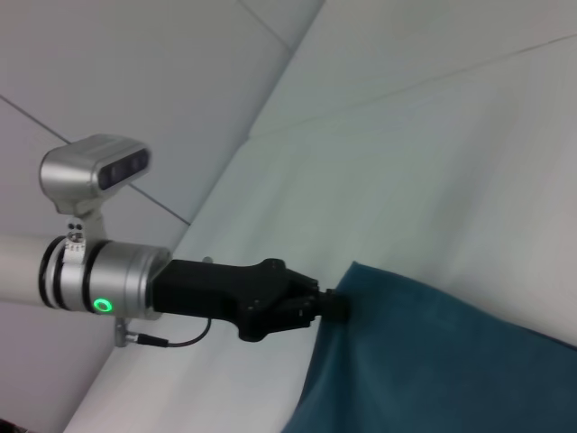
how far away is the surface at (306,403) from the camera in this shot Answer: 412 millimetres
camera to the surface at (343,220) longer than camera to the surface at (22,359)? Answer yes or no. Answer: no
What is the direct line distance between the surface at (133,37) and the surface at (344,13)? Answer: 348 millimetres
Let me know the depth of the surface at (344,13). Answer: 915 millimetres
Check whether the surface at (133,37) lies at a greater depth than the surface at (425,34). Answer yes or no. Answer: yes
